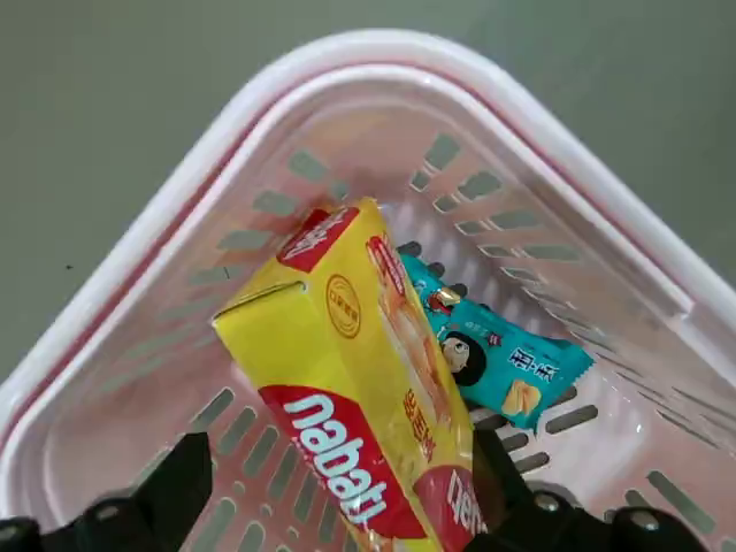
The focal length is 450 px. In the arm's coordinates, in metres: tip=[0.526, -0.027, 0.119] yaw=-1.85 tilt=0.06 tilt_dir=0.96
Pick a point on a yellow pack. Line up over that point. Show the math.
Yellow pack: pixel (328, 332)
Going straight down, the gripper lands at: (345, 433)
Gap right in the picture ≈ -0.003 m
Gap up in the picture ≈ 0.040 m
Picture right, in the arm's axes = (cos(yaw), sin(yaw)) = (cos(-1.85), sin(-1.85)) = (-0.276, -0.961)
Picture up, in the arm's axes = (-sin(yaw), cos(yaw)) = (0.961, -0.276)
Move = gap right × picture right + gap up × picture up = -0.003 × (-0.276, -0.961) + 0.040 × (0.961, -0.276) = (0.039, -0.008) m
Target = tip + move = (0.526, -0.027) + (0.039, -0.008) = (0.565, -0.035) m
Distance to move = √(0.039² + (-0.008)²) = 0.040 m
Lined up to begin with (within 0.02 m)? 0.040 ≥ 0.02, so no
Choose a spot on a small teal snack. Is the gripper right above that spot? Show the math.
Small teal snack: pixel (512, 370)
Going straight down, the gripper lands at: (345, 433)
Gap right in the picture ≈ 0.077 m
Gap up in the picture ≈ -0.002 m
Picture right, in the arm's axes = (cos(yaw), sin(yaw)) = (cos(-1.85), sin(-1.85)) = (-0.276, -0.961)
Picture up, in the arm's axes = (-sin(yaw), cos(yaw)) = (0.961, -0.276)
Move = gap right × picture right + gap up × picture up = 0.077 × (-0.276, -0.961) + (-0.002) × (0.961, -0.276) = (-0.023, -0.073) m
Target = tip + move = (0.526, -0.027) + (-0.023, -0.073) = (0.503, -0.100) m
Distance to move = √((-0.023)² + (-0.073)²) = 0.077 m
Lined up (within 0.02 m)? 0.077 ≥ 0.02, so no
